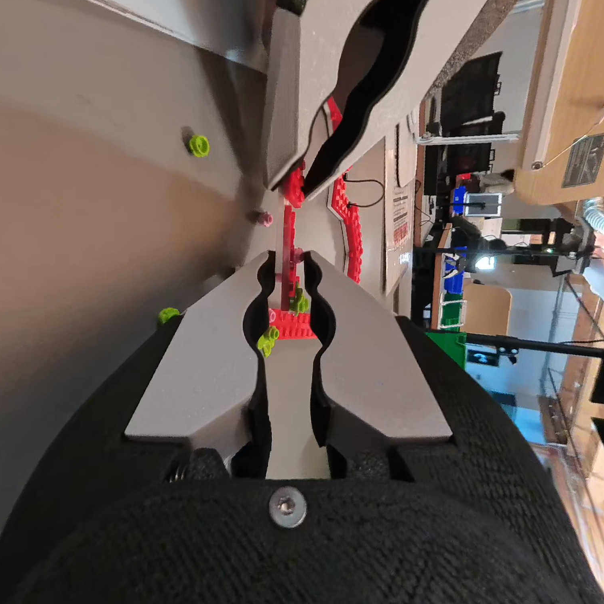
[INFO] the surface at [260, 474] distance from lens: 18 centimeters.
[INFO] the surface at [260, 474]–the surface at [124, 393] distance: 13 centimeters.
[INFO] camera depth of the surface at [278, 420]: 20 centimeters.
